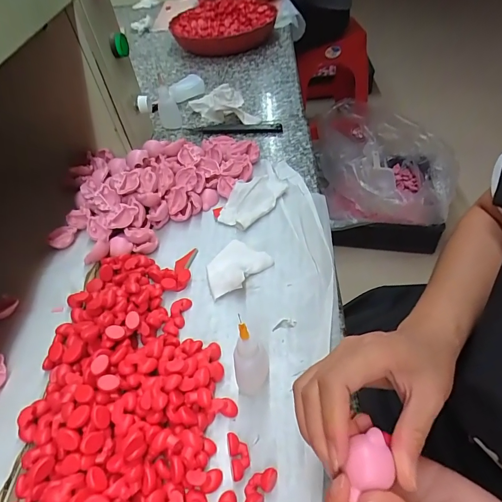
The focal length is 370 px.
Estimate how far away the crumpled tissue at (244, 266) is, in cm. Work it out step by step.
Opposite edges: (212, 297), (270, 255)
Actual size ~ 7.4 cm
Size in the image = sqrt((270 - 212)**2 + (297 - 255)**2) = 72 px
Depth = focal length * actual size / size in the image = 370 * 7.4 / 72 = 38.0 cm
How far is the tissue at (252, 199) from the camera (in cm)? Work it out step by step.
Opposite edges: (267, 174), (231, 226)
Actual size ~ 7.6 cm
Size in the image = sqrt((267 - 231)**2 + (226 - 174)**2) = 63 px
Depth = focal length * actual size / size in the image = 370 * 7.6 / 63 = 44.6 cm
